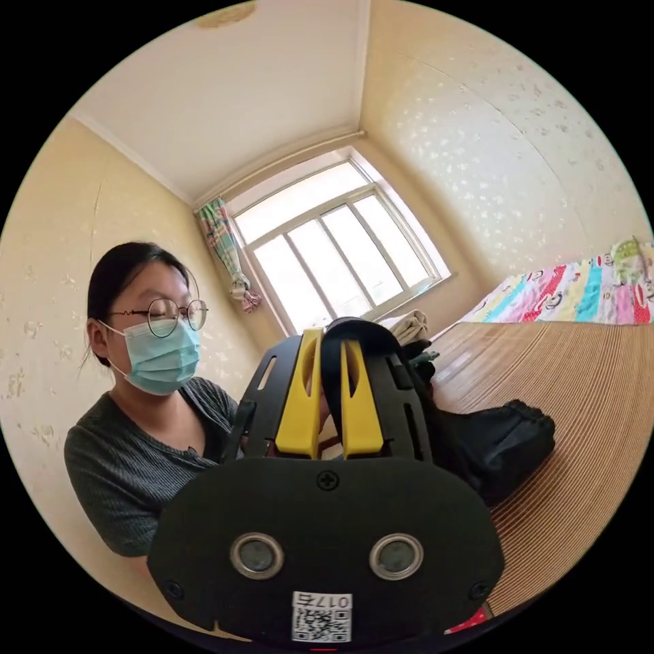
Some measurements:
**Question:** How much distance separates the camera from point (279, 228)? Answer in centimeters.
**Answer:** 209 centimeters from the camera.

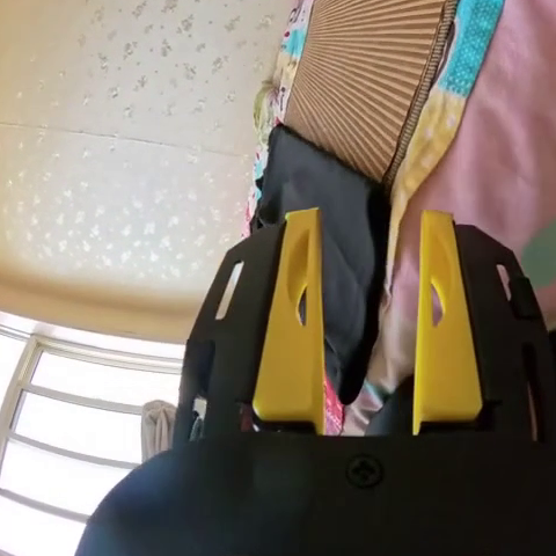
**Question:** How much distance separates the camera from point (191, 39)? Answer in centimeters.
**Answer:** 145 centimeters from the camera.

